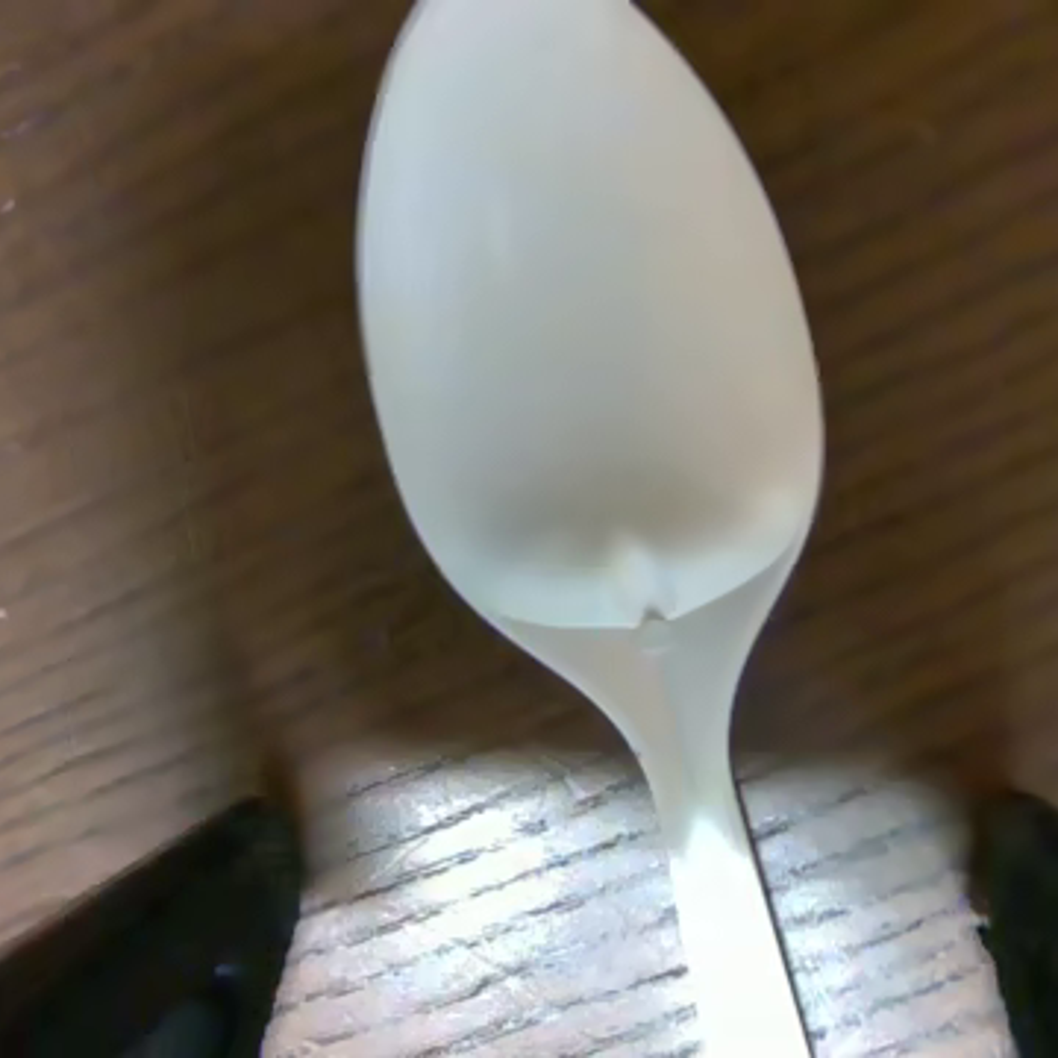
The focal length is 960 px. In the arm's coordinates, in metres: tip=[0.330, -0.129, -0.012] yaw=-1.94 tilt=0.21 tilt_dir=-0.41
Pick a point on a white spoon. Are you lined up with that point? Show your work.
White spoon: at (603, 383)
Going straight down, the gripper lands at: (618, 858)
Offset right in the picture ≈ -0.001 m
Offset up in the picture ≈ 0.048 m
Picture right, in the arm's axes = (cos(yaw), sin(yaw)) = (cos(-1.94), sin(-1.94)) = (-0.361, -0.933)
Picture up, in the arm's axes = (-sin(yaw), cos(yaw)) = (0.933, -0.361)
Move = offset right * picture right + offset up * picture up = -0.001 * (-0.361, -0.933) + 0.048 * (0.933, -0.361) = (0.045, -0.016) m
Target = tip + move = (0.330, -0.129) + (0.045, -0.016) = (0.375, -0.145) m
Distance to move = sqrt(0.045^2 + (-0.016)^2) = 0.048 m
Lined up (within 0.02 m)? 0.048 >= 0.02, so no
